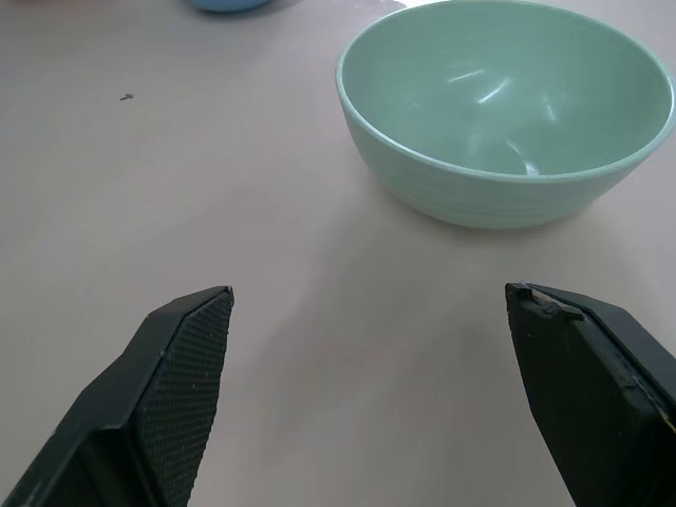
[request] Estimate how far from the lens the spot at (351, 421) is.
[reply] The depth is 13.3 cm.
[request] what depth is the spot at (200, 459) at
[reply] 7.6 cm, roughly.
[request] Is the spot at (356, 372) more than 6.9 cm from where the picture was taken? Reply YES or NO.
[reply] YES
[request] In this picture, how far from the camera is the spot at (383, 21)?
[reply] The camera is 19.1 cm from the spot at (383, 21).
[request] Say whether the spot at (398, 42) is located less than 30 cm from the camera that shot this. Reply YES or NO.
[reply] YES
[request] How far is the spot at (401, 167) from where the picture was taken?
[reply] Depth: 14.7 cm.
